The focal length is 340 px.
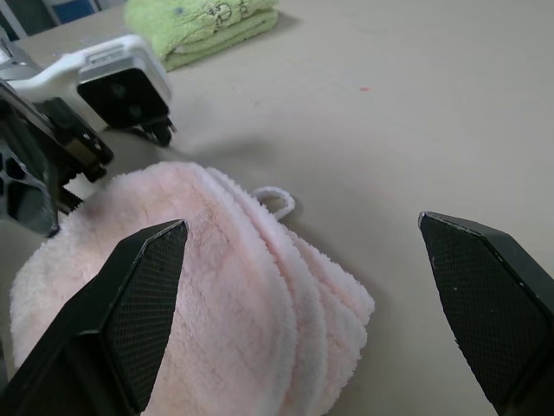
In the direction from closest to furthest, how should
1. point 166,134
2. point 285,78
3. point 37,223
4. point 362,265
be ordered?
point 37,223, point 362,265, point 166,134, point 285,78

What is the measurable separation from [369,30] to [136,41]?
0.943 ft

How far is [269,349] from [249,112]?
0.740 ft

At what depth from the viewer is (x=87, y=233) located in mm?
163

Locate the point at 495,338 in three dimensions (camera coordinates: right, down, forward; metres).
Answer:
(0.044, 0.026, 0.069)

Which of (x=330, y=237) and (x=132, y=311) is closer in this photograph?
(x=132, y=311)

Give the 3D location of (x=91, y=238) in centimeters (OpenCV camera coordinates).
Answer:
(-8.7, 1.5, 16.1)

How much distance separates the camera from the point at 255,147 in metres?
0.264

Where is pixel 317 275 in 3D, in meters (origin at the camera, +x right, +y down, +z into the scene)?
(0.018, 0.028, 0.144)

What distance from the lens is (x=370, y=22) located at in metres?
0.400

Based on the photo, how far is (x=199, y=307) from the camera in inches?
5.35

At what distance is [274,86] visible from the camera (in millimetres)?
328

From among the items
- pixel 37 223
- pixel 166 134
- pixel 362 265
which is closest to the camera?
pixel 37 223

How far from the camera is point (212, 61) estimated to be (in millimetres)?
386

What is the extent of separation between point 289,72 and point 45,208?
0.922ft

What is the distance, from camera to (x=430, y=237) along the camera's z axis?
9.6 cm

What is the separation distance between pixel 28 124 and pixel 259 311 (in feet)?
0.469

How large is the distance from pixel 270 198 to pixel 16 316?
5.64 inches

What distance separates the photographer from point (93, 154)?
0.194 meters

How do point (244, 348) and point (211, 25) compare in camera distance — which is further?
point (211, 25)

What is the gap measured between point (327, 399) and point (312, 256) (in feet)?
0.180

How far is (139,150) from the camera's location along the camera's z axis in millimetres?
282

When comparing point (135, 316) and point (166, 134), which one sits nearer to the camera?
point (135, 316)
